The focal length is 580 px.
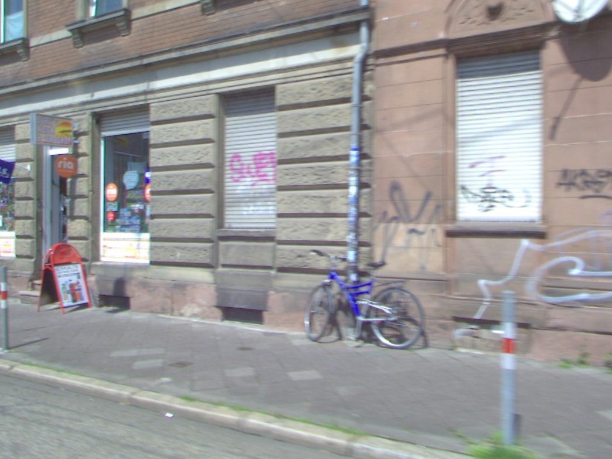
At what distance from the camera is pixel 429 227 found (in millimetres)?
6868

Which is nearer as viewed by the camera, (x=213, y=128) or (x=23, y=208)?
(x=213, y=128)

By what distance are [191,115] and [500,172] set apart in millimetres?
4755

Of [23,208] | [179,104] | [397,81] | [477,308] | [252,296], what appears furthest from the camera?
[23,208]

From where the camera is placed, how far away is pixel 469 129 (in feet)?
22.5

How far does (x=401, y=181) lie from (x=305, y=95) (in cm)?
182

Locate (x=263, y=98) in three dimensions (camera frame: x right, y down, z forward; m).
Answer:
(-0.62, -1.87, 8.51)

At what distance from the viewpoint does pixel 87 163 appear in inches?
407

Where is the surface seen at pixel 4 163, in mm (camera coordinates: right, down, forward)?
(-5590, -1178, 10899)

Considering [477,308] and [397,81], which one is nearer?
[477,308]

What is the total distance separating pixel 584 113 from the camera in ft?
19.4

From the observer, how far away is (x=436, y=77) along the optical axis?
6.81m

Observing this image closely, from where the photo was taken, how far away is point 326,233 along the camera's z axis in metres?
7.60

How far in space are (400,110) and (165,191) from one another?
4.16 m

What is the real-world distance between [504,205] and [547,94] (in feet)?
4.24

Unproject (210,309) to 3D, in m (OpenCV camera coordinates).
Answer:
(-1.43, 1.15, 8.72)

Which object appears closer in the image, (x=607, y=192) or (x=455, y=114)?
(x=607, y=192)

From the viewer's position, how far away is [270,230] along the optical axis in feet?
26.9

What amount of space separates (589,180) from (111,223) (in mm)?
8040

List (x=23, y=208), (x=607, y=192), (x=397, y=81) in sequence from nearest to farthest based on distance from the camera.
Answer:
1. (x=607, y=192)
2. (x=397, y=81)
3. (x=23, y=208)

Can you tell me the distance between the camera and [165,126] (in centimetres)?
928

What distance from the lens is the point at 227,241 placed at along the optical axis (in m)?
8.71

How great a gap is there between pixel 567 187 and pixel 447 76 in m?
1.89
